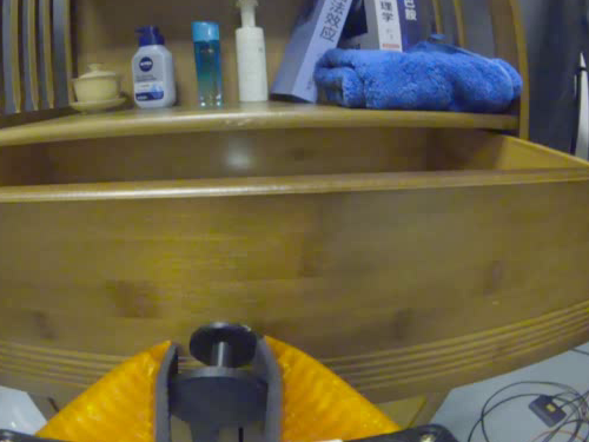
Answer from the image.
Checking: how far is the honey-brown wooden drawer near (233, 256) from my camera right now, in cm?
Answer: Close to 14.2 centimeters.
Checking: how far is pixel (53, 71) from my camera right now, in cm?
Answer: Close to 43.9 centimeters.
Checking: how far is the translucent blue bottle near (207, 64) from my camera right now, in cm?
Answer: Close to 49.7 centimeters.
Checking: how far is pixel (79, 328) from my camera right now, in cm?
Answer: Close to 14.5 centimeters.
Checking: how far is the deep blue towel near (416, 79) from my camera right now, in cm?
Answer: Close to 28.0 centimeters.
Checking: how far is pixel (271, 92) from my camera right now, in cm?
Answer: Close to 58.0 centimeters.
